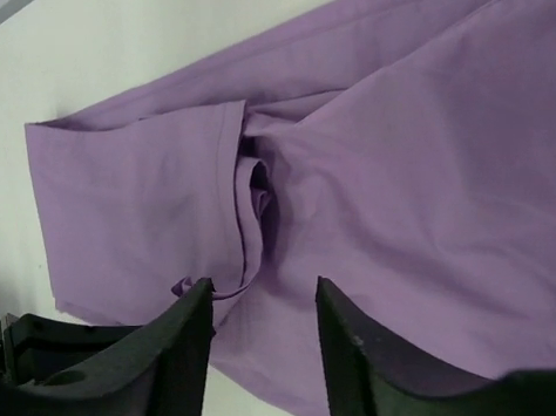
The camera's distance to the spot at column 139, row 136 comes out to 0.414 meters.
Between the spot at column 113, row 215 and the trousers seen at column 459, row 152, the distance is 0.344 meters.
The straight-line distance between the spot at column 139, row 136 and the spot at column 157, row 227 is 0.085 meters.
